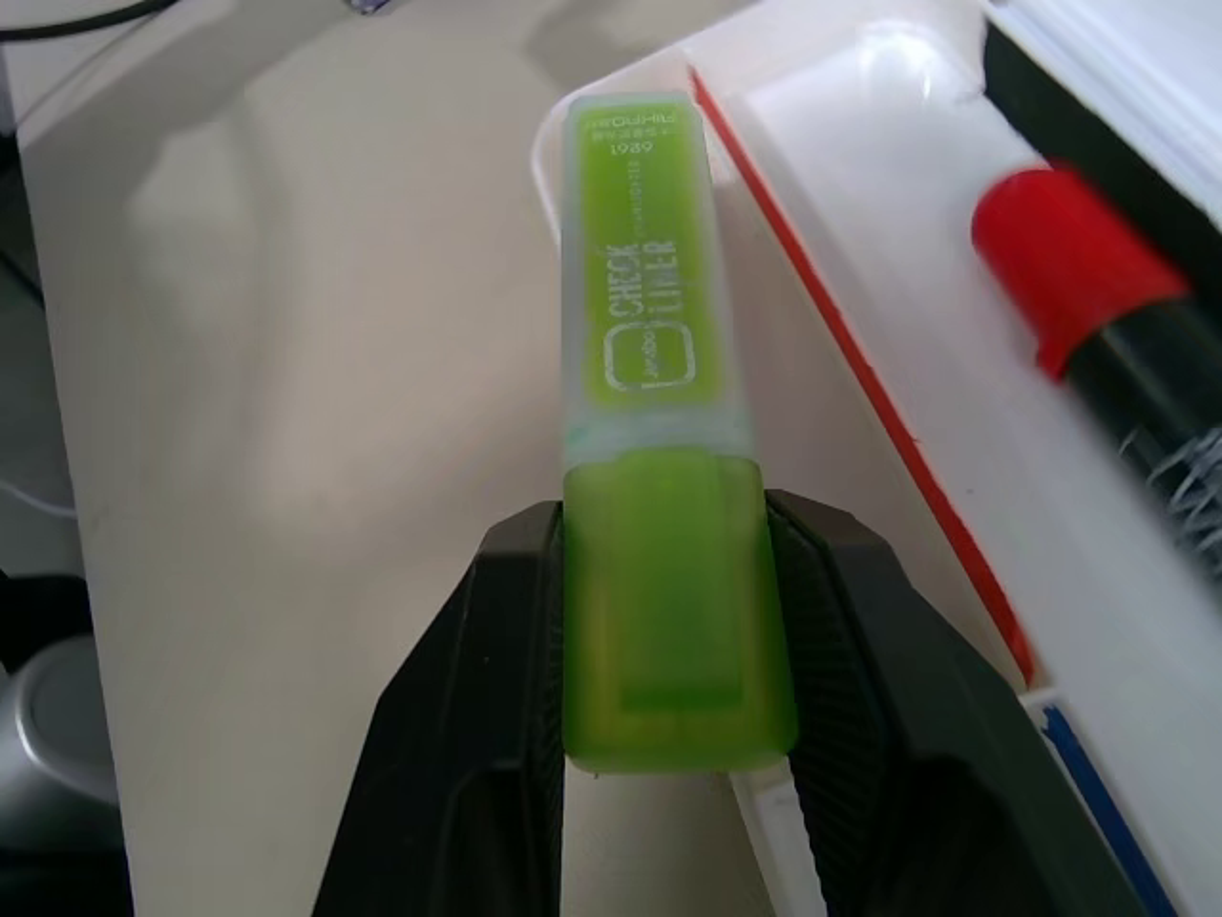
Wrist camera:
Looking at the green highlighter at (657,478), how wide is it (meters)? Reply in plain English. The green highlighter at (657,478) is approximately 0.023 m in width.
